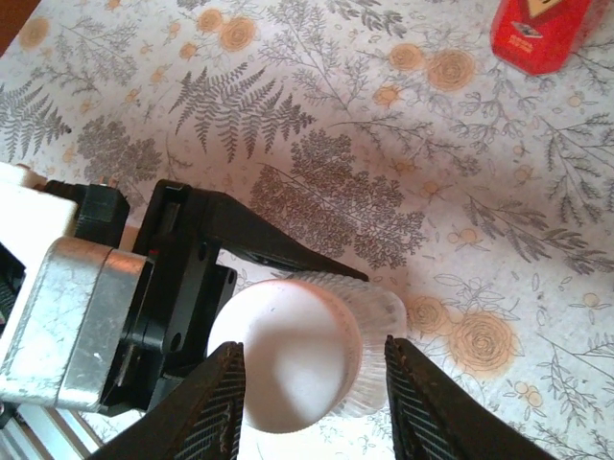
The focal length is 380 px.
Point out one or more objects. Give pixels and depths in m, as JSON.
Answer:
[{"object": "white cap", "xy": [293, 359], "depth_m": 0.095}]

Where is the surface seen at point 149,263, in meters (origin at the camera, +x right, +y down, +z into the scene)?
(-0.068, 0.013, 0.158)

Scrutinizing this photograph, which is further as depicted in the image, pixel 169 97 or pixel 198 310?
pixel 169 97

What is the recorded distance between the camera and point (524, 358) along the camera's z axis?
0.256 meters

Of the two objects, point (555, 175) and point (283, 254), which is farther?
point (555, 175)

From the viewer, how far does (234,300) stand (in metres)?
0.103

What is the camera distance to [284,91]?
13.86 inches

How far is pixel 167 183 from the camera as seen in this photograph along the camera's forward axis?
16.6 centimetres

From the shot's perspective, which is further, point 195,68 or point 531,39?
point 195,68

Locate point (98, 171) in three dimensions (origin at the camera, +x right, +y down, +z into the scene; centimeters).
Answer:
(-22.4, -6.7, 39.5)

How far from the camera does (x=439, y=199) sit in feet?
0.961

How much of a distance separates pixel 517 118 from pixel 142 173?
1.131 ft

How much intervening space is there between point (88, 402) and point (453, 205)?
267 millimetres

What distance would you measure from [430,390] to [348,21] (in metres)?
0.364

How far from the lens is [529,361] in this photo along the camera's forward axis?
254 millimetres

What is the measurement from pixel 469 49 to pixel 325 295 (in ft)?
0.992

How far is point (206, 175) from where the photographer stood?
0.356 m

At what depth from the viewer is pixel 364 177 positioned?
0.314 meters
